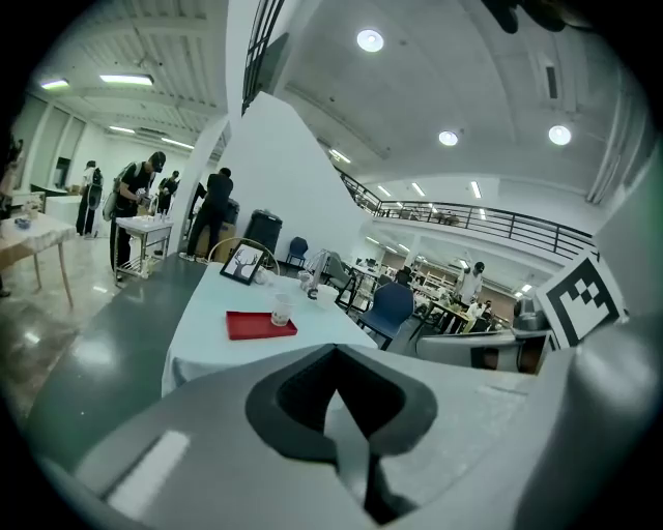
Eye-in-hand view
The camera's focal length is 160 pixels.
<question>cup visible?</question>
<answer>yes</answer>
